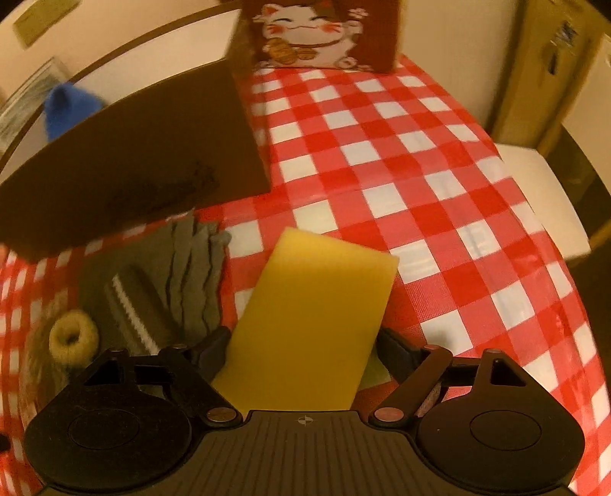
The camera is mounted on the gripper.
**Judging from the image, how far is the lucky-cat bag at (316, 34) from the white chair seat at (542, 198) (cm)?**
68.8 centimetres

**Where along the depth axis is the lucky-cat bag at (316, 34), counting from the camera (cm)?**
26.4 centimetres

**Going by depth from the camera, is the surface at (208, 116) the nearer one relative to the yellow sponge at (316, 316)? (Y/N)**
N

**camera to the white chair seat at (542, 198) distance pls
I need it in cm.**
55.0 centimetres

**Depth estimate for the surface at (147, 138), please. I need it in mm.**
152 millimetres

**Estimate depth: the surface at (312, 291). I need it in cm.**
13.3 centimetres

